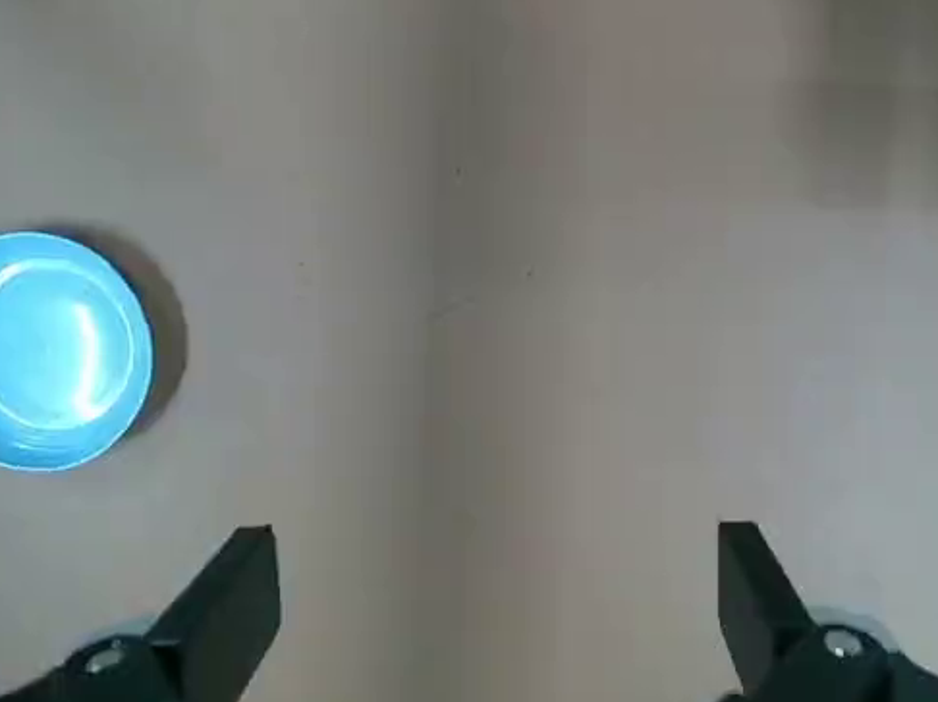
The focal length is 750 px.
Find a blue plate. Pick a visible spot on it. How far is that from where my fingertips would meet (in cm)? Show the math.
Where the fingertips would meet: at (503, 527), depth: about 15.6 cm
Blue plate: at (37, 378), depth: about 63.6 cm
Ahead = object depth - fingertip depth = 63.6 - 15.6 = 48.0 cm
Right of the fingertips: about -42.7 cm
Down from the fingertips: about 4.3 cm
Straight-line distance = sqrt(ahead^2 + right^2 + down^2) = sqrt(48.0^2 + (-42.7)^2 + 4.3^2) = 64.4 cm
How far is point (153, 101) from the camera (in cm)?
62.0
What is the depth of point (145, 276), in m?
0.630
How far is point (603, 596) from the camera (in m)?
0.639
